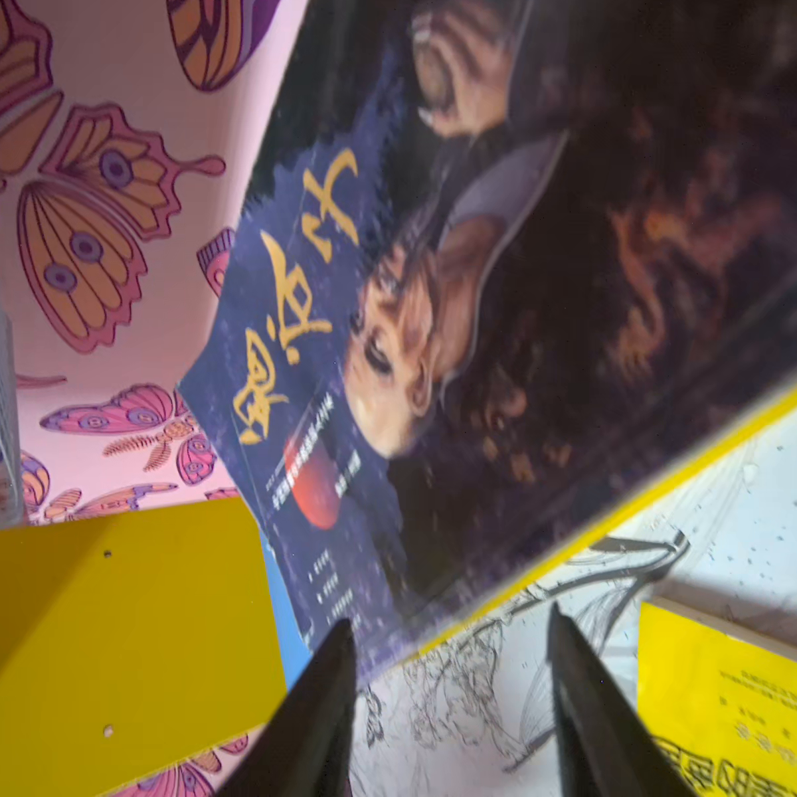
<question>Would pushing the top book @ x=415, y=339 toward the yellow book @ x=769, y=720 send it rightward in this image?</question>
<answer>yes</answer>
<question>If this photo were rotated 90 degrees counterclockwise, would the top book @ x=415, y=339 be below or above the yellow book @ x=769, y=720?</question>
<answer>below</answer>
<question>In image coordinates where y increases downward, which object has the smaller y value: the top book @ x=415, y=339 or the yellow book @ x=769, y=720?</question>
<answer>the top book</answer>
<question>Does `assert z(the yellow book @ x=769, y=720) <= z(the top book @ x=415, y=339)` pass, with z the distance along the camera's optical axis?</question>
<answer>no</answer>
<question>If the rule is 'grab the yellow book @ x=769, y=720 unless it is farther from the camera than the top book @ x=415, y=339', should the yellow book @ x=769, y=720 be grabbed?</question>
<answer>no</answer>
